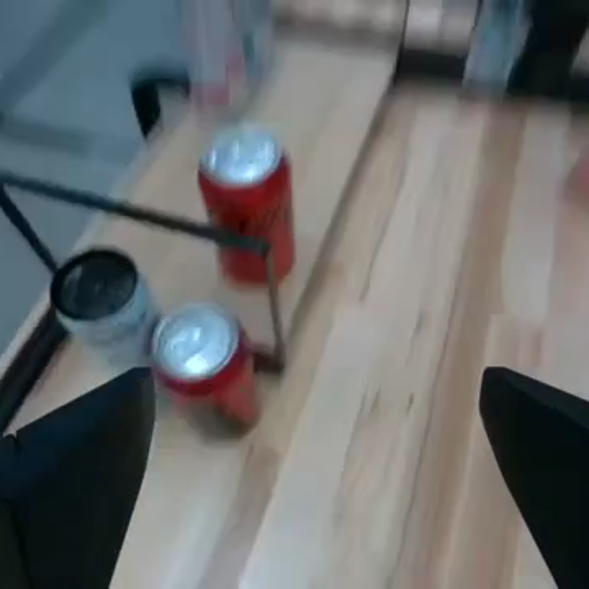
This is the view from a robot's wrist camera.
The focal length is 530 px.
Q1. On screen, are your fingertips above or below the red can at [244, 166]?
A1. below

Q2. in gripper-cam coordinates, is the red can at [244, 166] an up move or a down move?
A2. up

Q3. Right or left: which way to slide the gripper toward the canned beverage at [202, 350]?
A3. left

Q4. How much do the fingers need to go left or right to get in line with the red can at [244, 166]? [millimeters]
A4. left 28

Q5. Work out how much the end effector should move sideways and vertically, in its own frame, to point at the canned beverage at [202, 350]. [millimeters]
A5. left 53, down 86

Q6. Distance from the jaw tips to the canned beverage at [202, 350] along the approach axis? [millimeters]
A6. 202

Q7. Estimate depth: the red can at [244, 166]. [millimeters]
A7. 356

